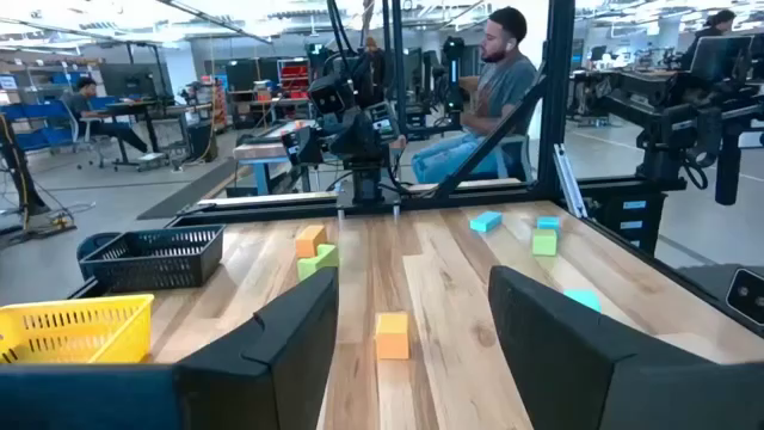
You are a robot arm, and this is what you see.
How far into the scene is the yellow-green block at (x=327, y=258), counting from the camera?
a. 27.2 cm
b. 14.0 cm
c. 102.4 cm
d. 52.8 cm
d
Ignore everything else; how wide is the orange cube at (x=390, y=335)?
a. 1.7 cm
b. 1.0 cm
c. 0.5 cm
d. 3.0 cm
d
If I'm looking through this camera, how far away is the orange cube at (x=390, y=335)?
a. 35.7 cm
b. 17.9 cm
a
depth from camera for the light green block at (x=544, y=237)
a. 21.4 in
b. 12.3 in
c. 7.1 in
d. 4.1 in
a
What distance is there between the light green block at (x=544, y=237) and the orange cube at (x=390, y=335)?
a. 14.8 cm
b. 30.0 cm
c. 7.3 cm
b
